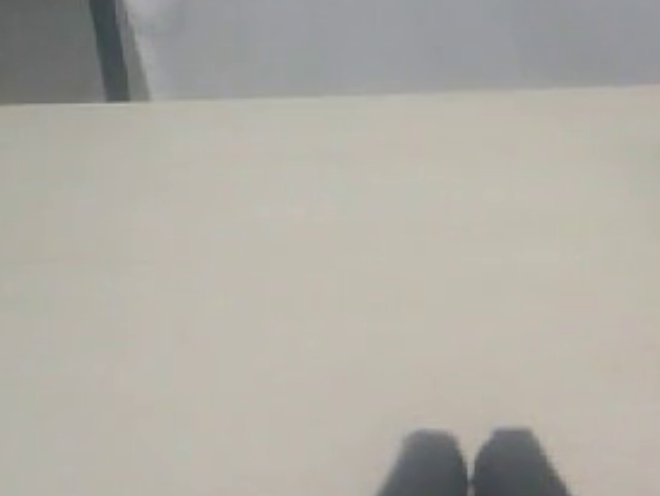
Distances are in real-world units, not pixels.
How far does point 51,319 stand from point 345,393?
13.1 centimetres

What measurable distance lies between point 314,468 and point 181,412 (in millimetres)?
59

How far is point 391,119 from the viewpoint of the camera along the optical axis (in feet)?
2.081

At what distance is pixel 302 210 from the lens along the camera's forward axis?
552 millimetres

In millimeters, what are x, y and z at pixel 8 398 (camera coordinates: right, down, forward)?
(-115, 54, 450)

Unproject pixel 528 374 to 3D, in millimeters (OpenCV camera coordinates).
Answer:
(74, 47, 438)

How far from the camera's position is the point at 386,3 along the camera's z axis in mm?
937

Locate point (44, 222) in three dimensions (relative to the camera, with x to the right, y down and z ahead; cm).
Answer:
(-12.8, -1.2, 56.0)

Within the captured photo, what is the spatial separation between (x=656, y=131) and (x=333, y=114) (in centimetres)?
17.3

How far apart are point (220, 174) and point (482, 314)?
0.172m

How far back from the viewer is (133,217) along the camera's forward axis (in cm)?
55.8

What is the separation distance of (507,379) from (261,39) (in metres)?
0.576

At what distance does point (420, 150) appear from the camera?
23.61 inches

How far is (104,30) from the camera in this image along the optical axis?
1.019m

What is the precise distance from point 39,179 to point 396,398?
0.815 ft

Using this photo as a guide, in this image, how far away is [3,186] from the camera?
1.943ft

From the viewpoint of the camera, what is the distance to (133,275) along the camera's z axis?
51.4cm

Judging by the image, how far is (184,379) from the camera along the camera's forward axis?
17.77 inches
